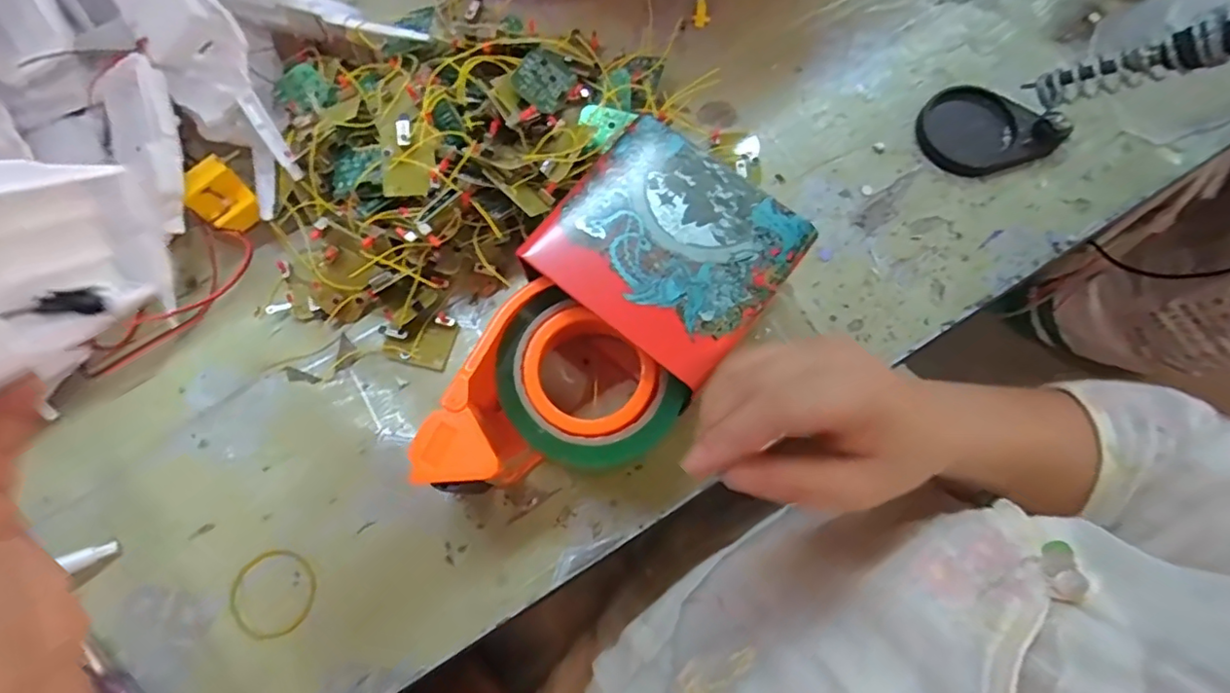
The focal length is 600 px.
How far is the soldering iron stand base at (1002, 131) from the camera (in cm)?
40.9
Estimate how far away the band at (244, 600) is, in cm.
34.7
